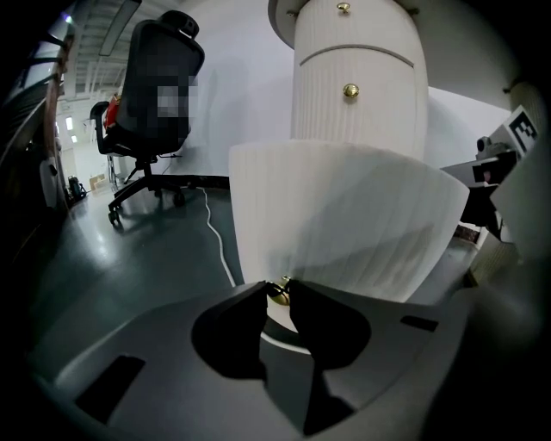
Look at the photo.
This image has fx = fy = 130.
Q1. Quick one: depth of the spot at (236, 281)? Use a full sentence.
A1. The depth of the spot at (236, 281) is 0.259 m.

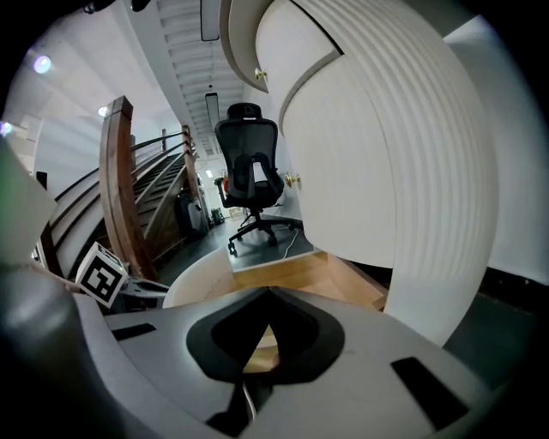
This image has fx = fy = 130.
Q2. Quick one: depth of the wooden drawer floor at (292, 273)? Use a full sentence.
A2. The depth of the wooden drawer floor at (292, 273) is 0.335 m.

